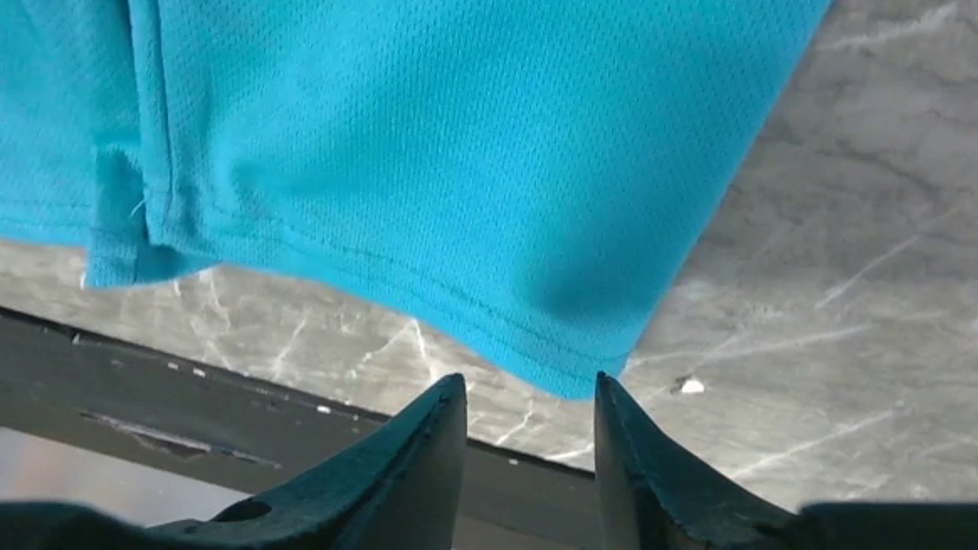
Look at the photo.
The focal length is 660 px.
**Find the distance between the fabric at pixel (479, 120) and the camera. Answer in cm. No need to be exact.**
Roughly 13 cm from the viewpoint.

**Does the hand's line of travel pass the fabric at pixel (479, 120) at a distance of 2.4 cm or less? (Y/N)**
N

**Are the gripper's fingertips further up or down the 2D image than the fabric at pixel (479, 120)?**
The gripper's fingertips are further down in the 2D image.

